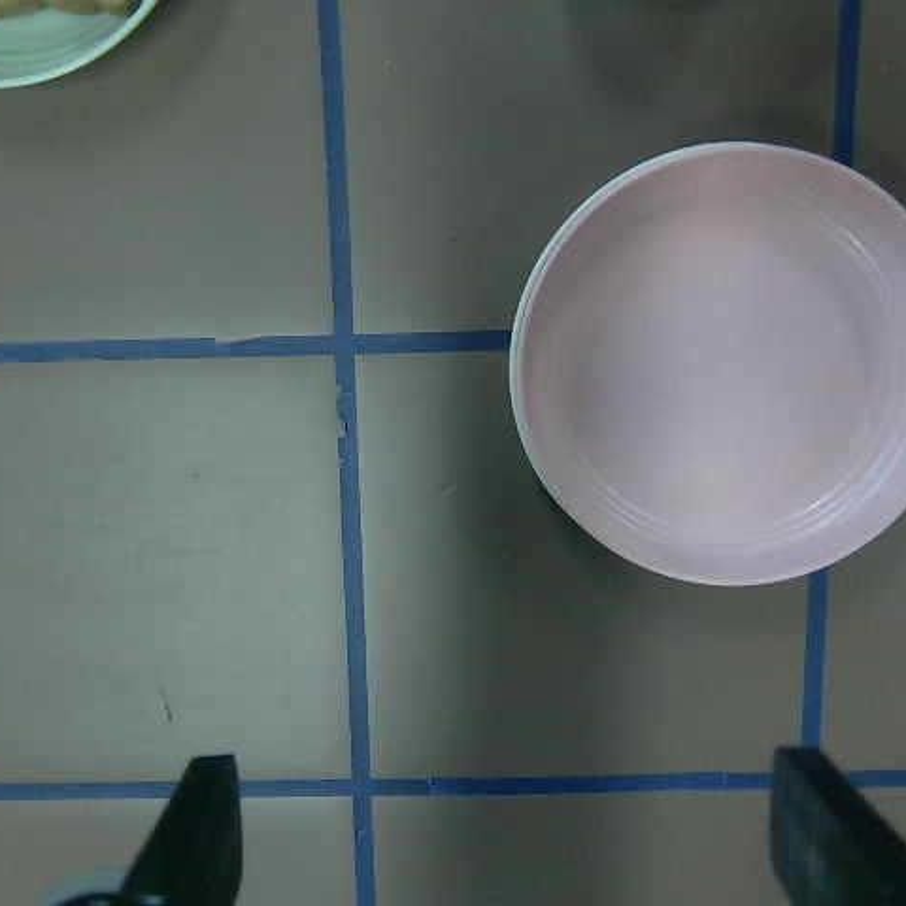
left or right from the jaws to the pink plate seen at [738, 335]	right
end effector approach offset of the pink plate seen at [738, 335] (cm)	27.8
